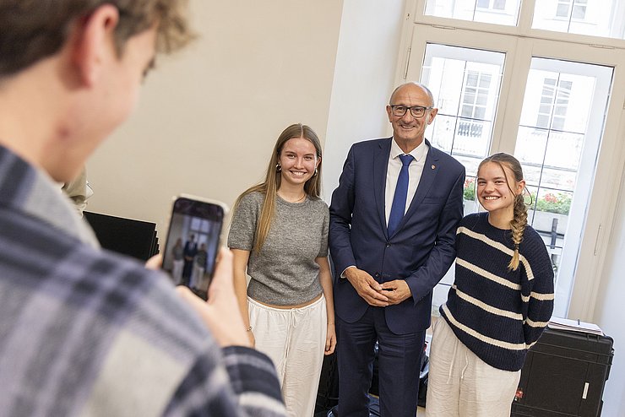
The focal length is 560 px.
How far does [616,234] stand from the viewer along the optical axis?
345 cm

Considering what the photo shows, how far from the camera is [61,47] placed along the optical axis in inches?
17.8

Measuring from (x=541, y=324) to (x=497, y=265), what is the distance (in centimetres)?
30

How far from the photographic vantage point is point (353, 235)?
8.48 ft

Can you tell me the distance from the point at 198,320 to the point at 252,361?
0.16 m

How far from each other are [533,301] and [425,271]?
454 mm

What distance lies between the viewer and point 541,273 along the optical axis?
2.21 metres

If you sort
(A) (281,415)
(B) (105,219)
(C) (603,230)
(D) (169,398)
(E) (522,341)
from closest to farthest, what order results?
1. (D) (169,398)
2. (A) (281,415)
3. (E) (522,341)
4. (B) (105,219)
5. (C) (603,230)

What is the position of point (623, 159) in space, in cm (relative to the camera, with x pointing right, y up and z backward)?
(192, 30, -345)

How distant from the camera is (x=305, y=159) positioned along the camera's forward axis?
2.37m

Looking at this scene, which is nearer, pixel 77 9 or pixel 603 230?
pixel 77 9

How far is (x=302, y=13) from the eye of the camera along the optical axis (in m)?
2.94

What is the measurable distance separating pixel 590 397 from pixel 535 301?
101cm

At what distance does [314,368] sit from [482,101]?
2089 millimetres

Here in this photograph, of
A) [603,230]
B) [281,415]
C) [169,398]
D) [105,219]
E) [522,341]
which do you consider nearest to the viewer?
[169,398]

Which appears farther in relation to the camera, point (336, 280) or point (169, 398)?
point (336, 280)

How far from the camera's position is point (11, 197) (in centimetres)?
43

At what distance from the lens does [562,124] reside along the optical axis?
354 cm

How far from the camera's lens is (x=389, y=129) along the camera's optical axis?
3.63m

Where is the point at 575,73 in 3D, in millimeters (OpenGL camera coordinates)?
(1648, 844, -3504)

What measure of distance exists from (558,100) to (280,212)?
7.04ft

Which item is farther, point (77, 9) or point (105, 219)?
point (105, 219)

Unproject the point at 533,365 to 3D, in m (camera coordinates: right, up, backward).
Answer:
(1.14, -0.81, -2.89)
